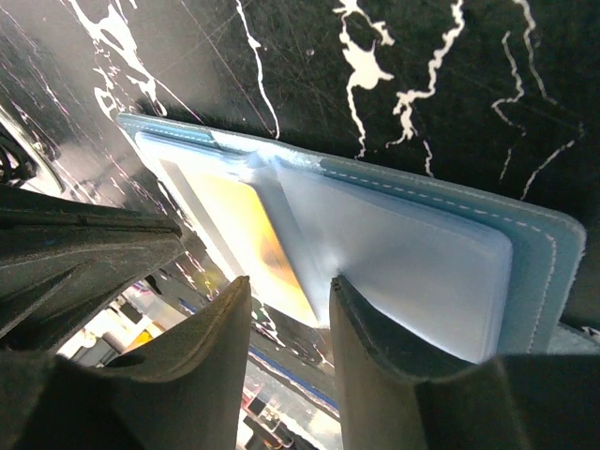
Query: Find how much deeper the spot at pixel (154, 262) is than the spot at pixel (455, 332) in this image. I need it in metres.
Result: About 0.048 metres.
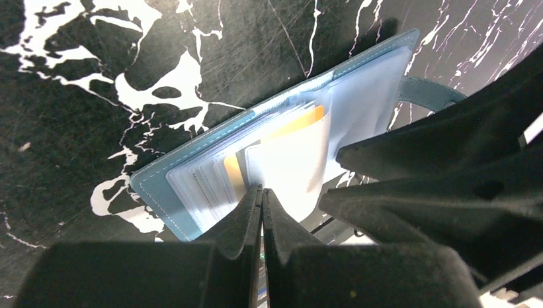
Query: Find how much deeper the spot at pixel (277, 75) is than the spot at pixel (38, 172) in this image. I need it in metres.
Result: About 0.036 metres.
